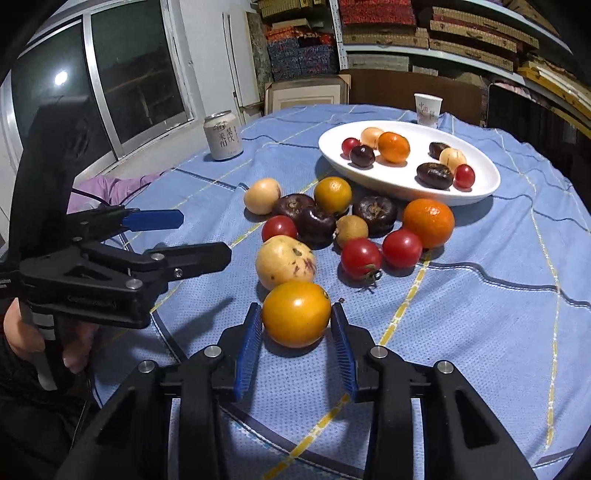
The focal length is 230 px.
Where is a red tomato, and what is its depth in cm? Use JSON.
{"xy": [277, 225], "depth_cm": 18.1}
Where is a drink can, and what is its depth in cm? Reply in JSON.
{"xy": [220, 127], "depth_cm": 34.6}
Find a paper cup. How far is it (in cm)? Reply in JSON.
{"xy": [427, 104], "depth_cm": 38.8}
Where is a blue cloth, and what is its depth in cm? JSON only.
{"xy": [485, 309], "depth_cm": 12.1}
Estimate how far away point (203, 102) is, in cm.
114.3
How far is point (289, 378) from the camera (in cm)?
11.6
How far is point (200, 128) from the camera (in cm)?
121.8
